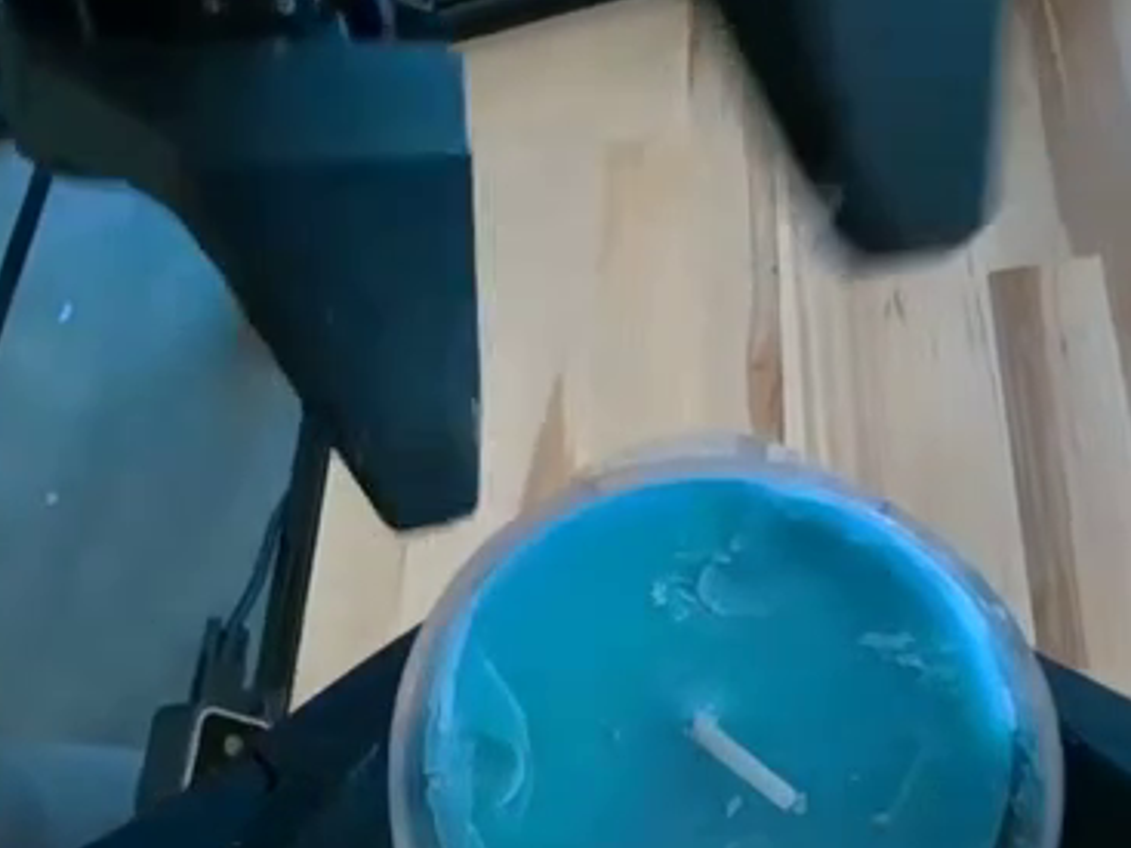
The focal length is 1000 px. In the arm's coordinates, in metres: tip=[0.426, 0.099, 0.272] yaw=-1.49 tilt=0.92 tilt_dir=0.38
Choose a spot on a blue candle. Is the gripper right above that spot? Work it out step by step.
Blue candle: pixel (722, 732)
Going straight down, the gripper lands at: (709, 654)
Gap right in the image: about 0.008 m
Gap up in the image: about -0.016 m
Image right, in the arm's axes = (cos(yaw), sin(yaw)) = (cos(-1.49), sin(-1.49)) = (0.081, -0.997)
Image up, in the arm's axes = (-sin(yaw), cos(yaw)) = (0.997, 0.081)
Move = gap right * image right + gap up * image up = 0.008 * (0.081, -0.997) + (-0.016) * (0.997, 0.081) = (-0.015, -0.009) m
New position = tip + move = (0.426, 0.099) + (-0.015, -0.009) = (0.411, 0.090) m
Distance to move = sqrt((-0.015)^2 + (-0.009)^2) = 0.017 m
Lined up (within 0.02 m)? 0.017 < 0.02, so yes
